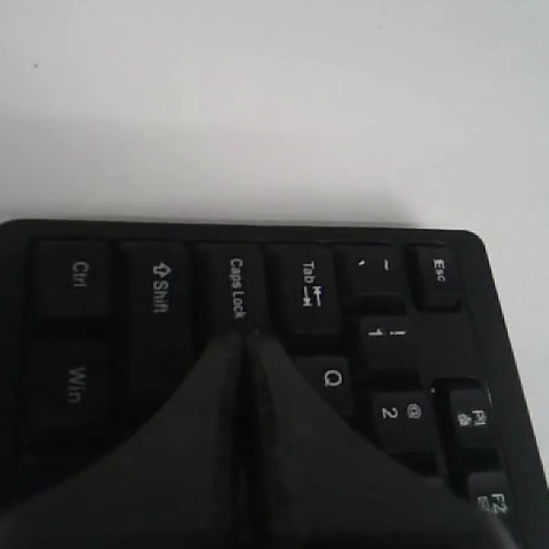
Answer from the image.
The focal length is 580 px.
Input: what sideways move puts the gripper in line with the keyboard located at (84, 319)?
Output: left: 1.4 in
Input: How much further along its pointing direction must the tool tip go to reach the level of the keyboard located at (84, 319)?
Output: 0.6 in
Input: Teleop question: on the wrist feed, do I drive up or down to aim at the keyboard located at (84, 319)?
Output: up
